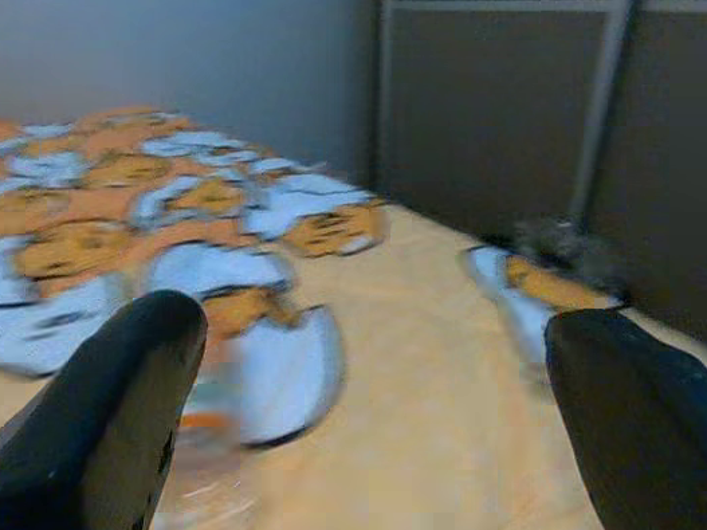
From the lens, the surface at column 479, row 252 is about four hundred eighty-six millimetres away.
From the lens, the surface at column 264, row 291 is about four hundred fifteen millimetres away.
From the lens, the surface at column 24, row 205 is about five hundred ninety-six millimetres away.
